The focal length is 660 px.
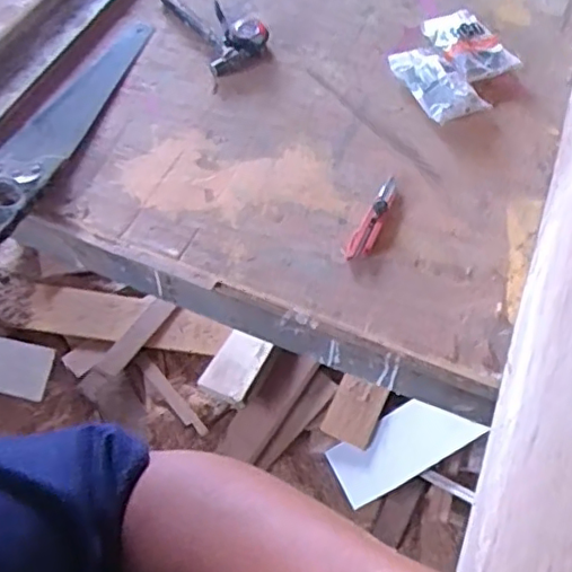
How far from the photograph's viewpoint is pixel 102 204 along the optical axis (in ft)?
3.302

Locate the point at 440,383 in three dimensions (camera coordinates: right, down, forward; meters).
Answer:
(0.210, 0.131, 0.906)

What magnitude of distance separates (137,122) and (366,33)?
1.538 feet

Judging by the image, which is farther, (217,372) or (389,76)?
(217,372)

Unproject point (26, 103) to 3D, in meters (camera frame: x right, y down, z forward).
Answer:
(-0.444, -0.312, 1.117)

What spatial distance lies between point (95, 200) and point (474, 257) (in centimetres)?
57.4

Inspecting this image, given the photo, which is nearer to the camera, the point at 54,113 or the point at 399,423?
the point at 54,113

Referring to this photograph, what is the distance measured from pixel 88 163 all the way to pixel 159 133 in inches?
4.88

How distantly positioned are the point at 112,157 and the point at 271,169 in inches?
10.31

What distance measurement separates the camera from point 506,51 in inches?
45.92

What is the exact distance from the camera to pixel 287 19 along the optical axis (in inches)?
51.11

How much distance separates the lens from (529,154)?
1.080 metres

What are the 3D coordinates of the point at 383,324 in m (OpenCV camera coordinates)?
(0.132, 0.052, 0.902)

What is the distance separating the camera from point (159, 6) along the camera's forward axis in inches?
49.51

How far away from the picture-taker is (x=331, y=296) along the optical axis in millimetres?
923

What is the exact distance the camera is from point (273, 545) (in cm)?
25.1

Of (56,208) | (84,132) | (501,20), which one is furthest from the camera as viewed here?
(501,20)

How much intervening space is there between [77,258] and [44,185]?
5.17 inches

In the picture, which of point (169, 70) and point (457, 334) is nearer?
point (457, 334)

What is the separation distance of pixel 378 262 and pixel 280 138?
11.32 inches

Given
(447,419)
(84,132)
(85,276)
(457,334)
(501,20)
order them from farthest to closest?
(85,276), (447,419), (501,20), (84,132), (457,334)

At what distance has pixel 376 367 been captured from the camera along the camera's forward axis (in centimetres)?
92.8

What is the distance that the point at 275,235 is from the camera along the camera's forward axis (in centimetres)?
97.3
